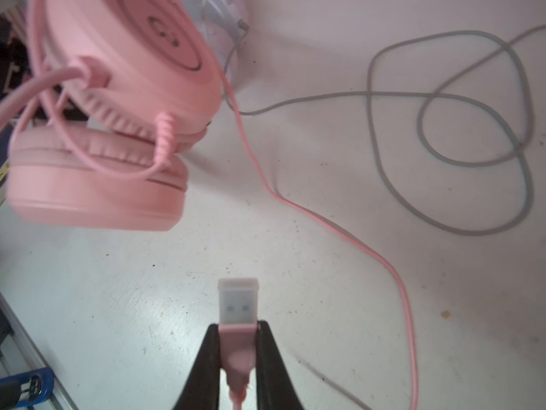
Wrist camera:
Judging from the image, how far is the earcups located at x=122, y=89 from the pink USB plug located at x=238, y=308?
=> 10.4 cm
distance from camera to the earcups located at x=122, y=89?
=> 9.6 cm
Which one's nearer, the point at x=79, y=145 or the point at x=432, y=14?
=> The point at x=79, y=145
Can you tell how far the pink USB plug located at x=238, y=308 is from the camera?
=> 9.0 cm
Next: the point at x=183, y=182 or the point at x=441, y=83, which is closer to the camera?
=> The point at x=183, y=182
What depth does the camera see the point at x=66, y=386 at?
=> 25.9 cm
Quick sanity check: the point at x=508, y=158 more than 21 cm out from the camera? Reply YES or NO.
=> YES
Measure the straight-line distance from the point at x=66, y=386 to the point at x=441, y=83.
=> 59.0 cm
